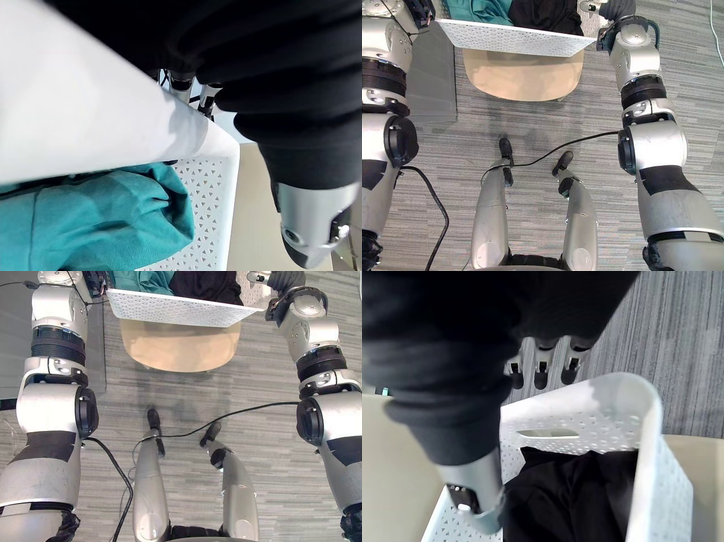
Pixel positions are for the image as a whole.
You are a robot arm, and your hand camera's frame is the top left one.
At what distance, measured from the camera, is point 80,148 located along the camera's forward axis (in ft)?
0.17

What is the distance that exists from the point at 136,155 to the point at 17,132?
0.04m

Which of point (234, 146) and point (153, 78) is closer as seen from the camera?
point (153, 78)

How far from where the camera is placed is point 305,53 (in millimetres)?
44

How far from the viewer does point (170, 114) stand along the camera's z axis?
2.96 inches

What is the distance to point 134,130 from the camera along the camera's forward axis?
0.06 metres

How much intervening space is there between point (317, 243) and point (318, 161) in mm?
56

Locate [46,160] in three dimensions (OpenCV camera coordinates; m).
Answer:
(-0.038, 0.005, 0.046)

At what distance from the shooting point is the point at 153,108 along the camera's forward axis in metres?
0.07

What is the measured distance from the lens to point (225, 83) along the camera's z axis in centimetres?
6.7

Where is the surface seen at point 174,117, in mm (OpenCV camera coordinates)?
(-5, -11, 78)

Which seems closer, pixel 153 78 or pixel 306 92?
pixel 306 92

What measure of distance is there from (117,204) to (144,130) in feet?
0.24

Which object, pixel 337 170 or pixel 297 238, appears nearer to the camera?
pixel 337 170

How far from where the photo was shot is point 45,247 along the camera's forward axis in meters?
0.10

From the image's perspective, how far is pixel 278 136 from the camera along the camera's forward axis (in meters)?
0.06
